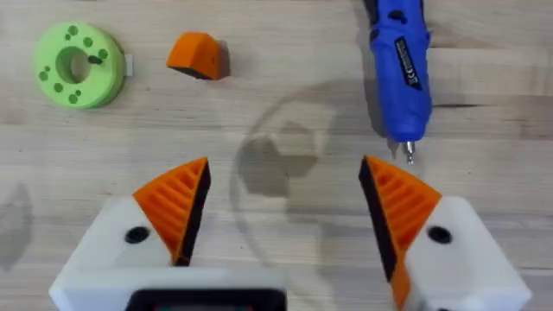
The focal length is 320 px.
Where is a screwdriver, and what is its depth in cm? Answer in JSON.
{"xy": [400, 34], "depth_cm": 28.4}
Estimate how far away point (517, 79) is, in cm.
32.2
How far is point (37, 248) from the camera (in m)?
0.370
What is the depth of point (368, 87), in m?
0.330
